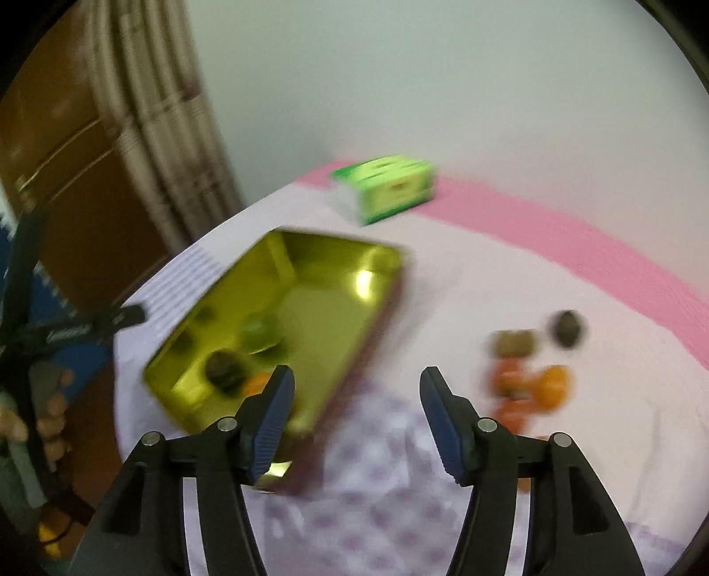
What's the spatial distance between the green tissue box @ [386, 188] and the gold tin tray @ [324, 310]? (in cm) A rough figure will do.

20 centimetres

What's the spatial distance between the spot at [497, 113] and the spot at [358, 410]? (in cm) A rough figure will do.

46 centimetres

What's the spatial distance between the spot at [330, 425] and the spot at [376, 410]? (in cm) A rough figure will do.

4 centimetres

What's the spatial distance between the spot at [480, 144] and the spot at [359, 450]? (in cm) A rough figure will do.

47 centimetres

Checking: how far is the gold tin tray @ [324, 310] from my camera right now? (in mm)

278 millimetres

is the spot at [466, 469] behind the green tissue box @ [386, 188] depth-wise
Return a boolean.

false

